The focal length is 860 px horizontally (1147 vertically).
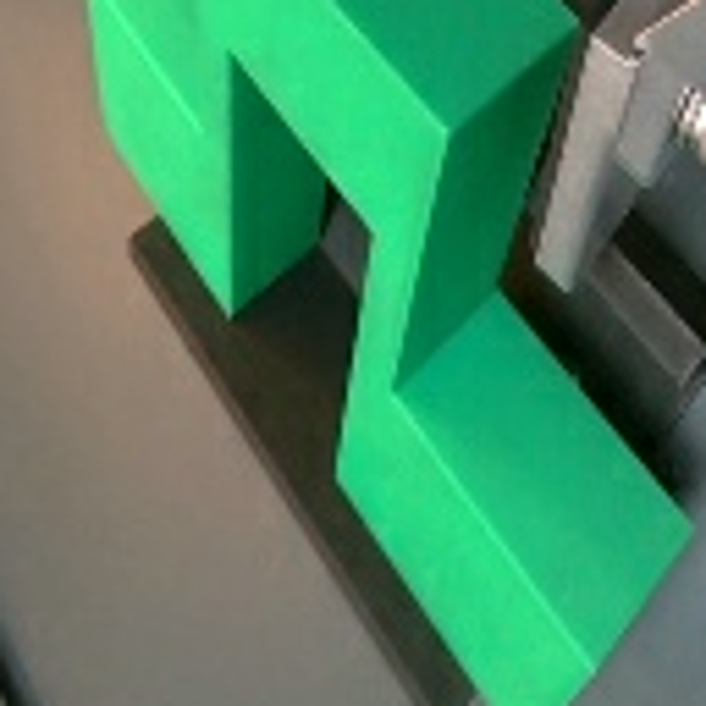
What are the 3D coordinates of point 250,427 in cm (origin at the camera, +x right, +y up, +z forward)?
(-2.5, -1.3, 21.0)

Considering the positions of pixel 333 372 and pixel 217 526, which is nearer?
pixel 333 372

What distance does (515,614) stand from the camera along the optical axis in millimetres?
161

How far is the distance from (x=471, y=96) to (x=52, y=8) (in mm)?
219

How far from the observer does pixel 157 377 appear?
0.275m

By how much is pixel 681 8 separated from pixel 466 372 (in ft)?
0.265

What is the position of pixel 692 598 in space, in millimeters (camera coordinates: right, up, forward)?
(75, -40, 197)

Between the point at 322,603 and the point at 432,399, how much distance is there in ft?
0.319

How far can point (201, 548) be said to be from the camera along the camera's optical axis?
270 millimetres

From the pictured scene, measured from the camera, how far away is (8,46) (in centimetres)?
30.5

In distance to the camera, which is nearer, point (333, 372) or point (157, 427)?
point (333, 372)

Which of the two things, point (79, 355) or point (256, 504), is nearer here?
point (256, 504)

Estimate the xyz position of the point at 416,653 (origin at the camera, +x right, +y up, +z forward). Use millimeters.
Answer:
(14, -48, 193)

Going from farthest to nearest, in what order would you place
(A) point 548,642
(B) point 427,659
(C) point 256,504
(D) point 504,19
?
(C) point 256,504 > (B) point 427,659 > (A) point 548,642 > (D) point 504,19

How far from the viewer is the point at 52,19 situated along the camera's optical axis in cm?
29.2

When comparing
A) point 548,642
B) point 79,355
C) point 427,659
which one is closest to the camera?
point 548,642

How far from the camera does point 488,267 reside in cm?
16.5

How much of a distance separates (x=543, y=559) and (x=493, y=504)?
0.011m

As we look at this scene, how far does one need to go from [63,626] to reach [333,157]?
0.209 m

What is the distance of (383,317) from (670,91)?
64 millimetres

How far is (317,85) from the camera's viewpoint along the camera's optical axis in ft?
0.455

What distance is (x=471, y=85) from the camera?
12.2 centimetres

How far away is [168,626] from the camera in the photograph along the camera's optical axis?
0.913ft
